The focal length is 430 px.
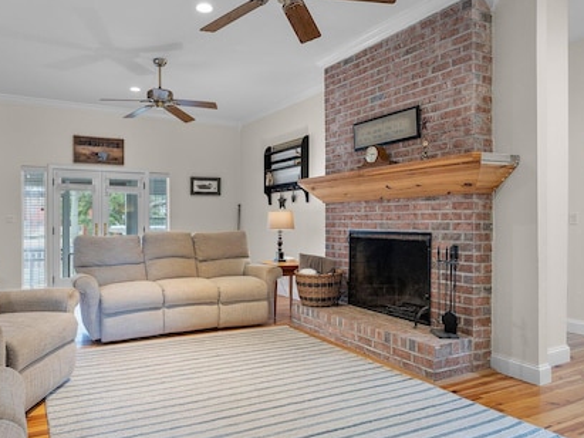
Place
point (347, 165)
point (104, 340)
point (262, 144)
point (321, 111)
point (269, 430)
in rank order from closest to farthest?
point (269, 430), point (104, 340), point (347, 165), point (321, 111), point (262, 144)

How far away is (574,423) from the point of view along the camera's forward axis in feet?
8.24

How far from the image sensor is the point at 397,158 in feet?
12.9

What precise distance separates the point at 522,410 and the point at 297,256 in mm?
3516

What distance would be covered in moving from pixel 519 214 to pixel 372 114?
5.18 ft

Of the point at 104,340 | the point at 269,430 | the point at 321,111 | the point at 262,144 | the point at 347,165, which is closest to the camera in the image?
the point at 269,430

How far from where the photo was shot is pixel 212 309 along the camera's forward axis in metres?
4.09

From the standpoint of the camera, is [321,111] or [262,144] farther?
[262,144]

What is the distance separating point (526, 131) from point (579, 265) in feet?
6.40

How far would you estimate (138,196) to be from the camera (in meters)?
6.46

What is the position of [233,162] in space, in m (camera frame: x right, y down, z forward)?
(-1.02, -0.95, 7.28)

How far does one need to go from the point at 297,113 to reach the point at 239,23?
7.56 ft

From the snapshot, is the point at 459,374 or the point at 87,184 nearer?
the point at 459,374

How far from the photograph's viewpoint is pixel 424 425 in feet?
7.72

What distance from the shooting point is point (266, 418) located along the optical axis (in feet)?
7.65

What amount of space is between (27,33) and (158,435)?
363cm

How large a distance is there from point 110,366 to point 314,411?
1.62 metres

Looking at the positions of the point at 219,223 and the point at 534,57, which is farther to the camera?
the point at 219,223

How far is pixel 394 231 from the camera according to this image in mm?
3961

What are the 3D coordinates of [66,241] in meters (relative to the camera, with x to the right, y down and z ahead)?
(-3.27, 0.32, 5.85)

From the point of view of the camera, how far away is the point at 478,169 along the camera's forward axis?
307 cm

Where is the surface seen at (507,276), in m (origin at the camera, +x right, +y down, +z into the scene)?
(1.51, 0.41, 3.27)

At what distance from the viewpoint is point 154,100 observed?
14.1 feet
